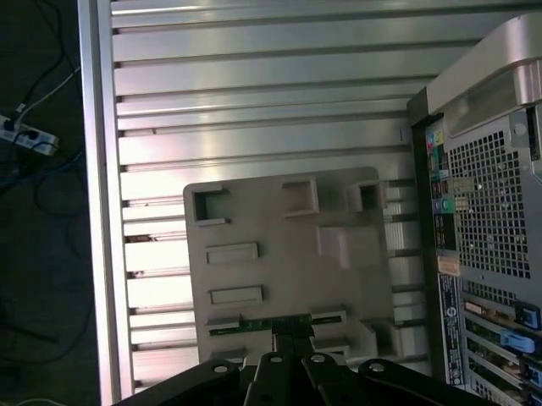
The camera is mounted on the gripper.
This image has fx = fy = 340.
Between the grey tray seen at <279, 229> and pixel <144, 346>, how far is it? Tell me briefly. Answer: The distance from pixel <144, 346> to the grey tray seen at <279, 229> is 7.8 inches.
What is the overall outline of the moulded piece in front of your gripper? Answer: Roughly rectangular with rounded corners
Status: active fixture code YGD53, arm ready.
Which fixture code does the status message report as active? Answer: YGD53
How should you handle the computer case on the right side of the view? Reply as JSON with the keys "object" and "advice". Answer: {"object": "computer case", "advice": "Avoid bumping it, and keep the gripper clear of its ports and exposed slots."}
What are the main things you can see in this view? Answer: Grey moulded tray, slatted metal surface, computer case, cables, power strip
